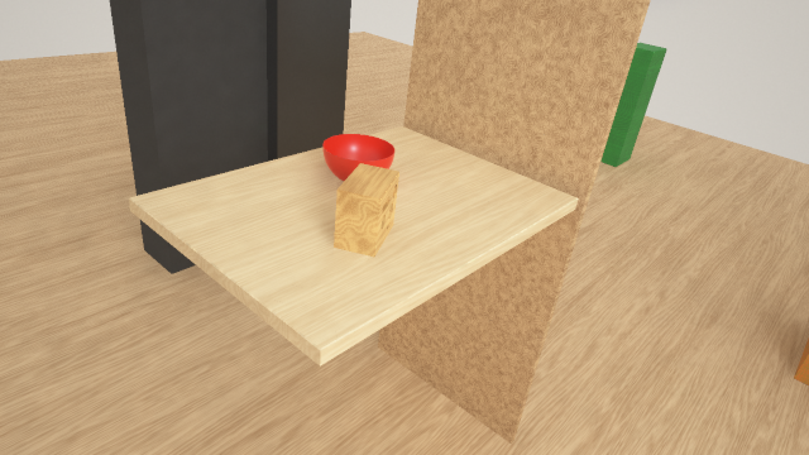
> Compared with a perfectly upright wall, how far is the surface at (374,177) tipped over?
about 90°
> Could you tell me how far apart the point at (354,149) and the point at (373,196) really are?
about 39.1cm
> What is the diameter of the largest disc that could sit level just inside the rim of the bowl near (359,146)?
about 14.7cm
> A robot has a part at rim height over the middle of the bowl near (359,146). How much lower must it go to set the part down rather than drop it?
about 6.1cm
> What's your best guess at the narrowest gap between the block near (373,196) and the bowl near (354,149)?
about 11.3cm
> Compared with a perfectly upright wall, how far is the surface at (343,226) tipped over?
about 0°
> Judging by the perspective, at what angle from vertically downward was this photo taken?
about 61°
